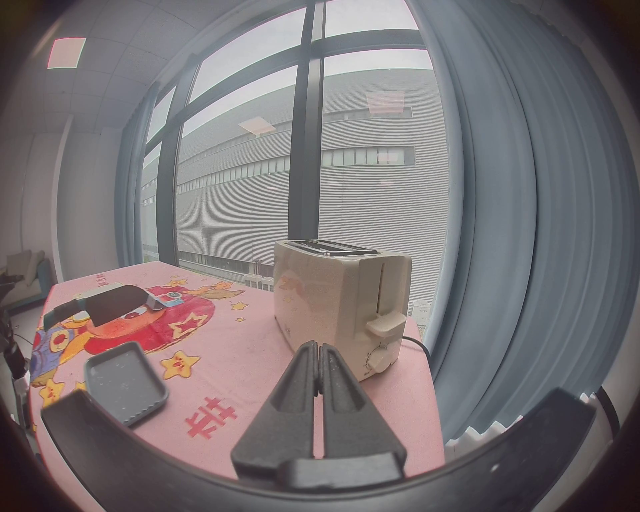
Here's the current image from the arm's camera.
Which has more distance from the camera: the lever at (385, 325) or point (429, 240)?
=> Point (429, 240) sits farther back.
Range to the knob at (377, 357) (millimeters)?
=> Approximately 179 mm.
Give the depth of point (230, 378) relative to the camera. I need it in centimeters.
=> 18.4 cm.
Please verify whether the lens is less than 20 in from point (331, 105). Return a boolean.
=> false
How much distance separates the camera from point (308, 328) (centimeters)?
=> About 19.7 cm.
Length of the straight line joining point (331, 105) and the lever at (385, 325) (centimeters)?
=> Around 94.2 cm.
